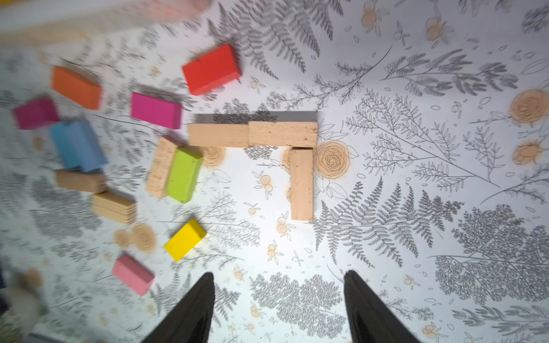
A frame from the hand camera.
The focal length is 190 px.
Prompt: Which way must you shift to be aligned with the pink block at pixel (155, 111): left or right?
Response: That's left.

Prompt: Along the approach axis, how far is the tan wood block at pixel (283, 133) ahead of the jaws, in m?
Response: Around 0.138 m forward.

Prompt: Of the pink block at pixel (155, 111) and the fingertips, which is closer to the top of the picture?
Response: The pink block at pixel (155, 111) is closer to the top edge than the fingertips.

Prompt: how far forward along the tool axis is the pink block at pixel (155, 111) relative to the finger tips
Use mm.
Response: 171 mm more.

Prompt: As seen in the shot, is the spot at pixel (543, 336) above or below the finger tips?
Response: In the shot, the spot at pixel (543, 336) is below the finger tips.

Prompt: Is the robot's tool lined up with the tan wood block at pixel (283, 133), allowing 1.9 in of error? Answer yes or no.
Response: Yes

